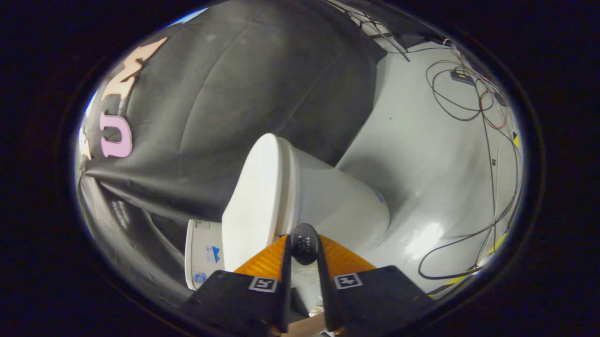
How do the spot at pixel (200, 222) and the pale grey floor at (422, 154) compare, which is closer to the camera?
The pale grey floor at (422, 154).

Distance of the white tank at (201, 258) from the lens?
About 283 mm.

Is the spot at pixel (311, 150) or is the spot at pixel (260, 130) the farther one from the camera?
The spot at pixel (311, 150).

